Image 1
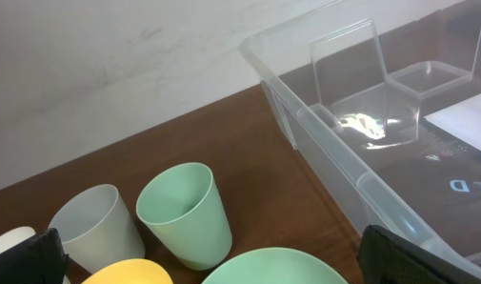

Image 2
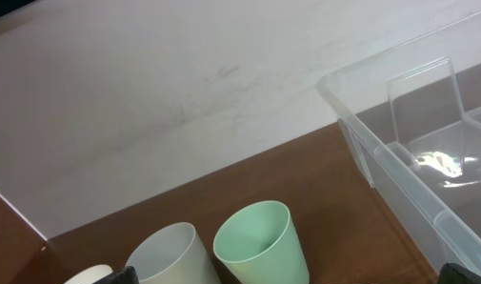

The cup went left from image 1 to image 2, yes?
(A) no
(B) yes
A
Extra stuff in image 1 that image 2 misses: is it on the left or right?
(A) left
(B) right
B
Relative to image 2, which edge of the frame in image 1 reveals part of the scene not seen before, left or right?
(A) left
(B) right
B
